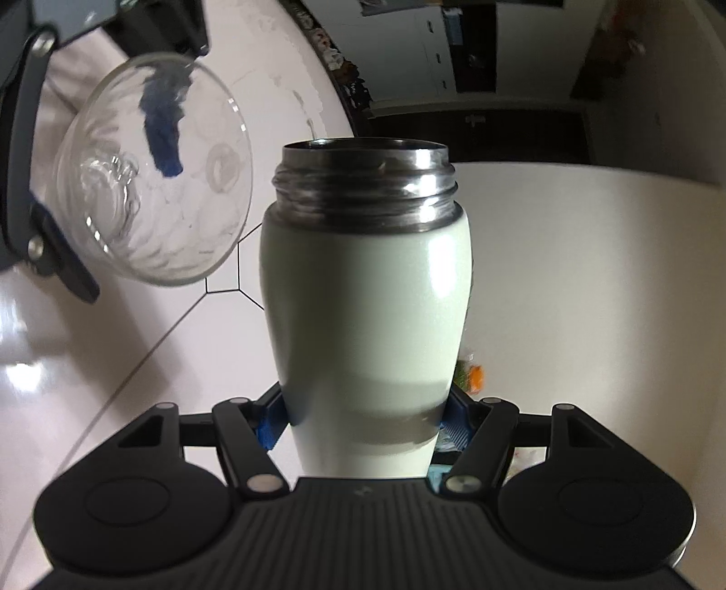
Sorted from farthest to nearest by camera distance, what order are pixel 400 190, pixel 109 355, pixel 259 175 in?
pixel 259 175
pixel 109 355
pixel 400 190

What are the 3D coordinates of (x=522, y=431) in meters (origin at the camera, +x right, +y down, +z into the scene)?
(0.047, 0.038, 0.087)

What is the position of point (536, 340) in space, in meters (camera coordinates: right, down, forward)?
(0.690, 0.152, 1.216)

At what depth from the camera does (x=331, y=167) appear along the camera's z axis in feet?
0.215

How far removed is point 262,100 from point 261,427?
1.026 ft

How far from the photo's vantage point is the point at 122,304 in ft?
0.540

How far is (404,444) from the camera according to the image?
10.1 centimetres

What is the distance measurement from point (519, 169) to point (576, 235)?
1.167 feet

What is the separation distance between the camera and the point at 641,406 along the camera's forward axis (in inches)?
42.17

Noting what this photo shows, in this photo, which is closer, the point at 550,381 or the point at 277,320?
the point at 277,320

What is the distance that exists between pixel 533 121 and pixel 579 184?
5.921ft

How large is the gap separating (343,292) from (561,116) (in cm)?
329.7

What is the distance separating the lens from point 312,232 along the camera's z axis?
2.71 inches

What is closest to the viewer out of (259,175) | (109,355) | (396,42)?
(109,355)

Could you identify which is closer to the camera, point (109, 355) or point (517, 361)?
point (109, 355)

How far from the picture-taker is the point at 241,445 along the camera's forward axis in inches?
2.75

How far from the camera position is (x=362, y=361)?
79 millimetres

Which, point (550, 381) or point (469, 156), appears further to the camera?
point (469, 156)

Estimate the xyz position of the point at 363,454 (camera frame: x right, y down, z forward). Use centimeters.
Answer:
(0.0, 4.8, 10.0)

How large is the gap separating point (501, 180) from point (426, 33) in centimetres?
137.0

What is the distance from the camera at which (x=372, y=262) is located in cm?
6.9

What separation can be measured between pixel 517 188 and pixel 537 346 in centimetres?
64.0

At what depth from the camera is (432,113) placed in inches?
104.47
